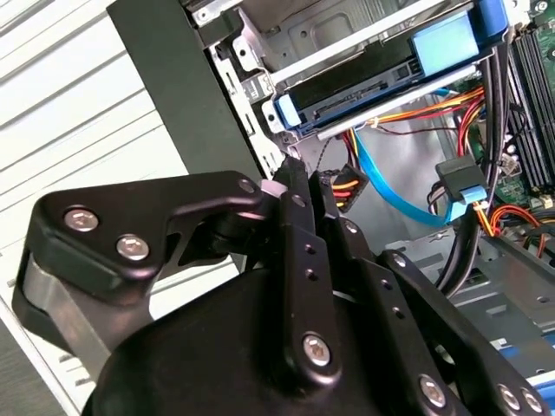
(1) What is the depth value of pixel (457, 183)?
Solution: 5.1 inches
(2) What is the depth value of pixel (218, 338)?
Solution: 2.6 inches
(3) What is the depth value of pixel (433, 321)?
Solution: 3.9 inches
